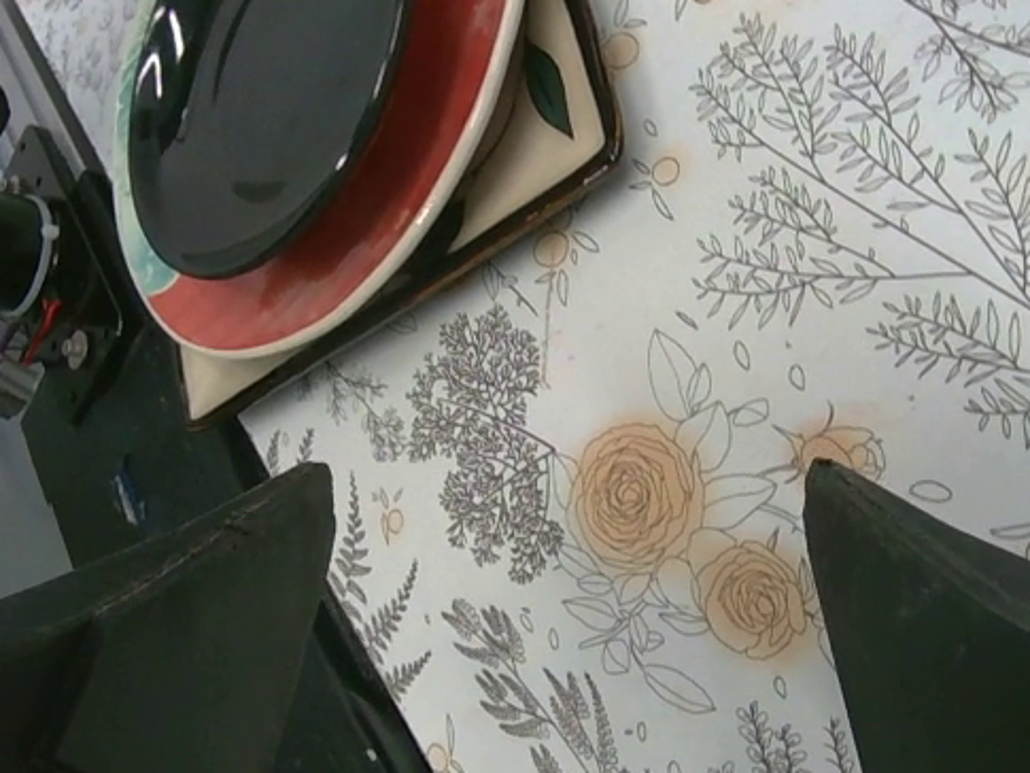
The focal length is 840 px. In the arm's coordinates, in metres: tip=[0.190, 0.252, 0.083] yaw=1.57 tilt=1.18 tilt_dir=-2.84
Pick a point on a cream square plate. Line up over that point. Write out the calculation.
Cream square plate: pixel (557, 98)
Going straight down, the gripper lands at: (736, 500)
Gap right in the picture ≈ -0.041 m
Gap up in the picture ≈ 0.112 m
Picture right, in the arm's axes = (cos(yaw), sin(yaw)) = (cos(1.57), sin(1.57)) = (0.001, 1.000)
Picture up, in the arm's axes = (-sin(yaw), cos(yaw)) = (-1.000, 0.001)
Move = gap right × picture right + gap up × picture up = -0.041 × (0.001, 1.000) + 0.112 × (-1.000, 0.001) = (-0.112, -0.041) m
New position = tip + move = (0.190, 0.252) + (-0.112, -0.041) = (0.078, 0.211) m
Distance to move = √((-0.112)² + (-0.041)²) = 0.119 m
Lined up before moving (within 0.02 m)? 0.119 ≥ 0.02, so no
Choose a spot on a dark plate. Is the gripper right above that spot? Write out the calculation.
Dark plate: pixel (268, 47)
Going straight down, the gripper lands at: (736, 500)
Gap right in the picture ≈ -0.138 m
Gap up in the picture ≈ 0.150 m
Picture right, in the arm's axes = (cos(yaw), sin(yaw)) = (cos(1.57), sin(1.57)) = (0.001, 1.000)
Picture up, in the arm's axes = (-sin(yaw), cos(yaw)) = (-1.000, 0.001)
Move = gap right × picture right + gap up × picture up = -0.138 × (0.001, 1.000) + 0.150 × (-1.000, 0.001) = (-0.150, -0.138) m
New position = tip + move = (0.190, 0.252) + (-0.150, -0.138) = (0.040, 0.114) m
Distance to move = √((-0.150)² + (-0.138)²) = 0.204 m
Lined up (within 0.02 m)? 0.204 ≥ 0.02, so no
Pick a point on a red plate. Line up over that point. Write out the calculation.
Red plate: pixel (438, 134)
Going straight down, the gripper lands at: (736, 500)
Gap right in the picture ≈ -0.073 m
Gap up in the picture ≈ 0.105 m
Picture right, in the arm's axes = (cos(yaw), sin(yaw)) = (cos(1.57), sin(1.57)) = (0.001, 1.000)
Picture up, in the arm's axes = (-sin(yaw), cos(yaw)) = (-1.000, 0.001)
Move = gap right × picture right + gap up × picture up = -0.073 × (0.001, 1.000) + 0.105 × (-1.000, 0.001) = (-0.105, -0.073) m
New position = tip + move = (0.190, 0.252) + (-0.105, -0.073) = (0.085, 0.179) m
Distance to move = √((-0.105)² + (-0.073)²) = 0.128 m
Lined up before moving (within 0.02 m)? 0.128 ≥ 0.02, so no
